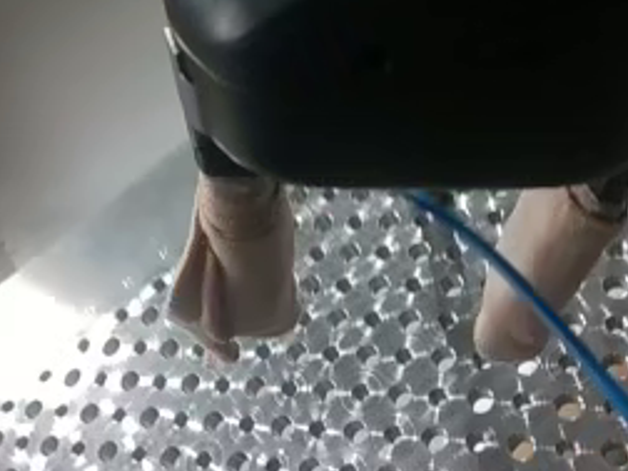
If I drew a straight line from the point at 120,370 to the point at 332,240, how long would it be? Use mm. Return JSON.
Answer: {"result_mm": 101}
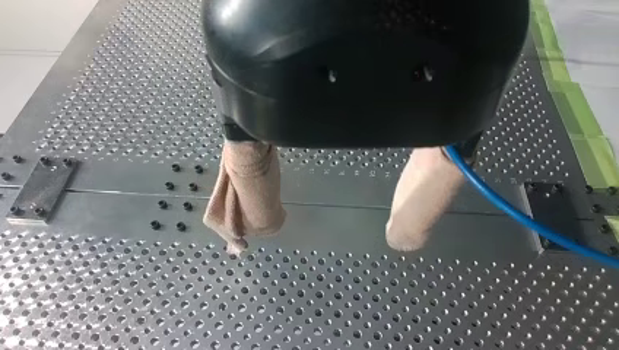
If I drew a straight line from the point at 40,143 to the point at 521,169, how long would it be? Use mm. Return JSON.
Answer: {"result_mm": 650}
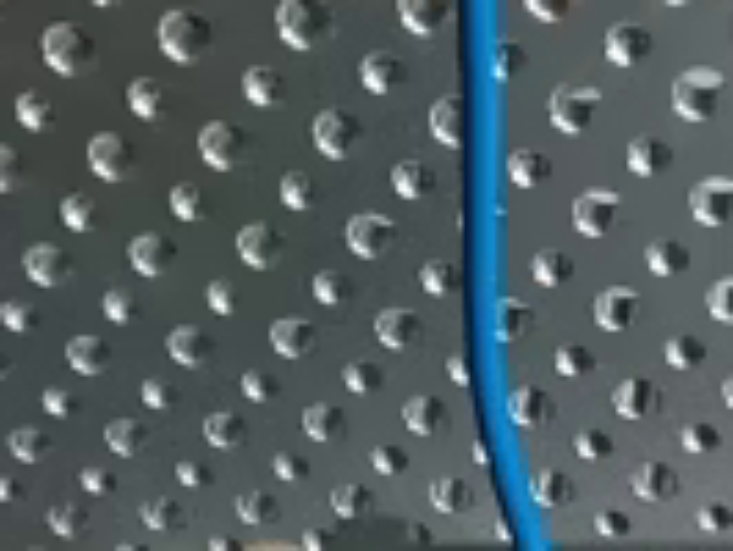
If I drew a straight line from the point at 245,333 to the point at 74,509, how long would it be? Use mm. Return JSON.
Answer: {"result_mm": 65}
